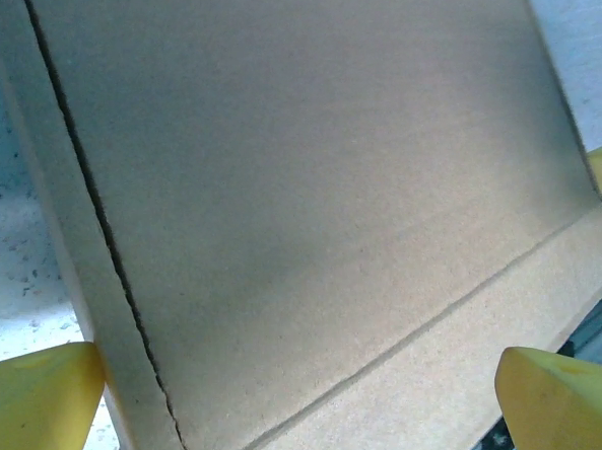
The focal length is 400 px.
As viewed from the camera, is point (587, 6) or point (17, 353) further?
point (587, 6)

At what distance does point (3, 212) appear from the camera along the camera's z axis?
14.1cm

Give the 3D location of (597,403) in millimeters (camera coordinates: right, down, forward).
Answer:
(48, 29, 65)

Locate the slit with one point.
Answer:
(95, 203)

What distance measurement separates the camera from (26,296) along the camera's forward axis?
0.15m

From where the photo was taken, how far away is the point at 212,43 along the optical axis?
0.484 feet

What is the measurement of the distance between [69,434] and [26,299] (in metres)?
0.09

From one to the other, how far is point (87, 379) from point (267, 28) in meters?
0.14

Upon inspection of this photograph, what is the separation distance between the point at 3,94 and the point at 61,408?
0.373 feet

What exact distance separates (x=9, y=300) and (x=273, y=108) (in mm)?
124

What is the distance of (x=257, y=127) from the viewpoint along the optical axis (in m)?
0.15

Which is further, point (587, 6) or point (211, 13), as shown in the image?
point (587, 6)

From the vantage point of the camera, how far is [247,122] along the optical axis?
0.491 ft

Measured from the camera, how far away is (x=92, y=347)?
90 millimetres

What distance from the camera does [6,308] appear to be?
14.4cm

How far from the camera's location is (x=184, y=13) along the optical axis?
0.464ft

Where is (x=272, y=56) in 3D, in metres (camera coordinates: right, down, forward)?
(-0.012, -0.070, 0.163)
